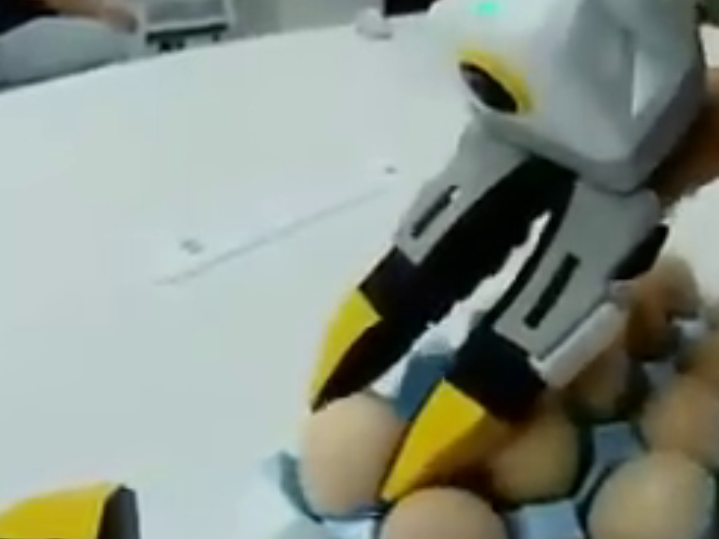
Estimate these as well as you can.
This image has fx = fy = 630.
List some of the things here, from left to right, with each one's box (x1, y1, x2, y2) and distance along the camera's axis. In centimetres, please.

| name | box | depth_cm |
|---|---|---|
| brown egg | [298, 395, 407, 518] | 20.1 |
| brown egg | [486, 395, 581, 504] | 20.1 |
| brown egg | [566, 336, 634, 418] | 23.1 |
| brown egg | [625, 280, 678, 362] | 27.3 |
| brown egg | [645, 253, 704, 318] | 30.5 |

